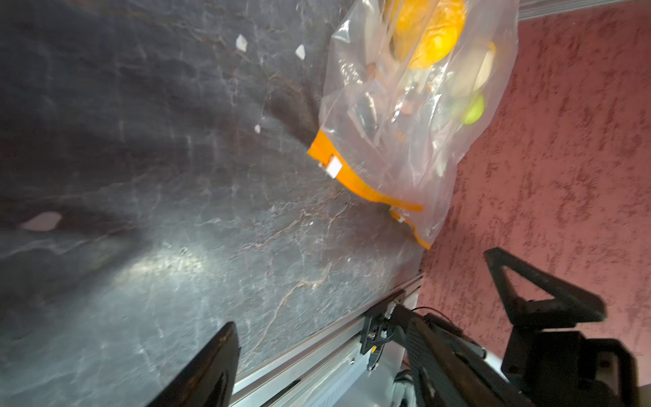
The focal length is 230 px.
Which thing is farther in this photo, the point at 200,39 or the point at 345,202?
the point at 345,202

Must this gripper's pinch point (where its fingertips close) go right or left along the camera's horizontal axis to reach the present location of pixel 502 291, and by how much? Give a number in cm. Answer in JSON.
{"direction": "right", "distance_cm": 16.8}

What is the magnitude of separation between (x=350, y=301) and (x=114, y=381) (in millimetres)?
254

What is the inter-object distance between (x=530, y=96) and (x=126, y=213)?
85.6cm

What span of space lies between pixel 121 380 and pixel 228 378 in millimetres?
76

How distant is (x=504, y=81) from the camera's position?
0.488 metres

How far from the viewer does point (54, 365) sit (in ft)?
0.308

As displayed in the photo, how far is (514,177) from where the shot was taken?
0.608 meters

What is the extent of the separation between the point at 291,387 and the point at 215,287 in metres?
0.169

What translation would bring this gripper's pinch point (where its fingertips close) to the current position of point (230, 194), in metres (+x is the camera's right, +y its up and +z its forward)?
(-0.057, 0.055, 0.046)

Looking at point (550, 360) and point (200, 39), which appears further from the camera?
point (550, 360)

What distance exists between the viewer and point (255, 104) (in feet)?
0.468

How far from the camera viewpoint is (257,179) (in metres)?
0.155

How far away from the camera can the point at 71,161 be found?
0.087m

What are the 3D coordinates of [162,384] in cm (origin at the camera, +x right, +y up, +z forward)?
(-9.2, -9.9, 13.1)

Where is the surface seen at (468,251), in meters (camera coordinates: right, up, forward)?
(0.412, -0.132, 0.649)

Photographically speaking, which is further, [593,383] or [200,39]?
[593,383]

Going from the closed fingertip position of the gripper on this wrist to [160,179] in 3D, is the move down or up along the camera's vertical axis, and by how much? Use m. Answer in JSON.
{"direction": "up", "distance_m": 0.061}

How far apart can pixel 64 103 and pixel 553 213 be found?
813 millimetres

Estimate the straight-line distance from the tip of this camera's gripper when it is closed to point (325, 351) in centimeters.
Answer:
22.8

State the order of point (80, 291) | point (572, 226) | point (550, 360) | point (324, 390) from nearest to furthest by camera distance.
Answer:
1. point (80, 291)
2. point (550, 360)
3. point (324, 390)
4. point (572, 226)

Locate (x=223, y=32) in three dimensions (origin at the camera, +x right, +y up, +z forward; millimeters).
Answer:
(-52, 83, 119)

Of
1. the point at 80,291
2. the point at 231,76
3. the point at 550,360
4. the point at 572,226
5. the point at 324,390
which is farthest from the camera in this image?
the point at 572,226

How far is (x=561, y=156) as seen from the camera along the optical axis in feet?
1.834

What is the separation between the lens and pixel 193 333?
140 mm

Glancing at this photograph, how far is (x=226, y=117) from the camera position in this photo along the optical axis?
0.130m

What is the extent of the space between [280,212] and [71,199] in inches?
4.38
